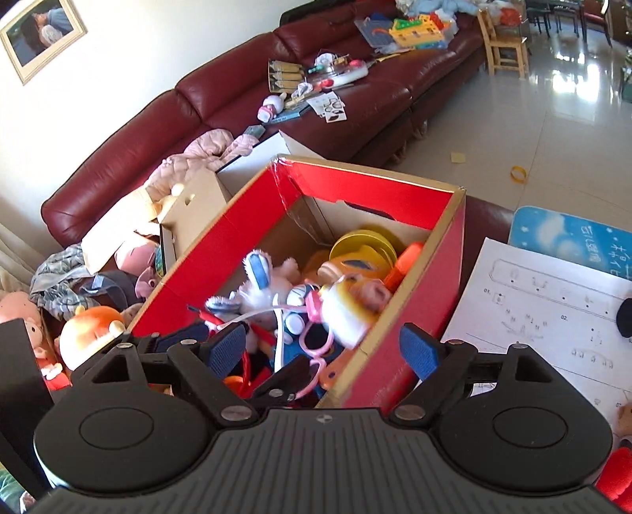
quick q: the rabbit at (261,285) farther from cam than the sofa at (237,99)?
No.
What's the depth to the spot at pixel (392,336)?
214mm.
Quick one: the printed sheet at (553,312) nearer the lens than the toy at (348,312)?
No.
